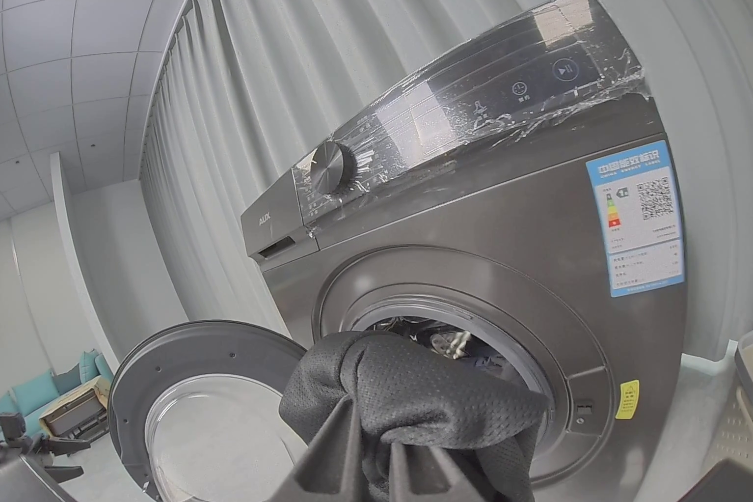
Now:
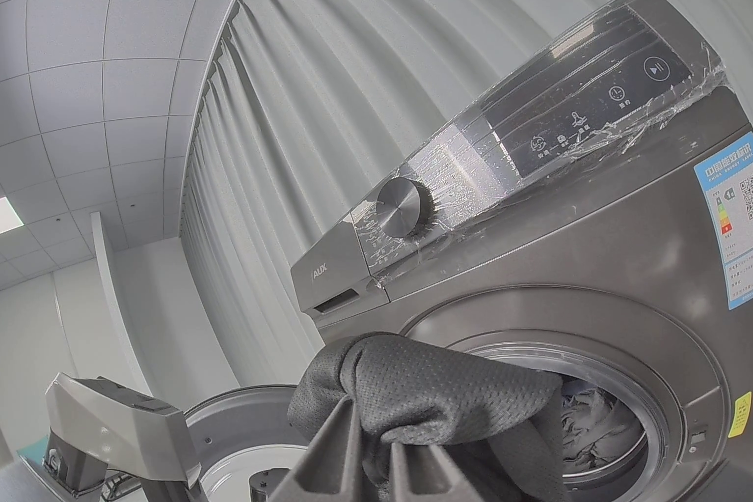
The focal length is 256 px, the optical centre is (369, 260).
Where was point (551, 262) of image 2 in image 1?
[446, 227]
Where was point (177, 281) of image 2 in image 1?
[135, 225]
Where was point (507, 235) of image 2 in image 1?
[412, 200]
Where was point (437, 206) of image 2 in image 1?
[360, 169]
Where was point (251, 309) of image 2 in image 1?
[208, 256]
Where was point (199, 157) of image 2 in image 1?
[165, 96]
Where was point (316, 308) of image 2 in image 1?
[261, 253]
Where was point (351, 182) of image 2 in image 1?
[314, 137]
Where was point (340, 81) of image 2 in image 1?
[316, 33]
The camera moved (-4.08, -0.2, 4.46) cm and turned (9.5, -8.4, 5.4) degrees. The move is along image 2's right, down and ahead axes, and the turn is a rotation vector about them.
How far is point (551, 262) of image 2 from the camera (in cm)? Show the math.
In image 1: (446, 227)
Lens distortion: too large to triangulate
Depth by eye ≈ 17.6 cm
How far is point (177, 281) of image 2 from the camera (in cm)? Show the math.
In image 1: (135, 225)
Lens distortion: too large to triangulate
Depth by eye ≈ 347.2 cm
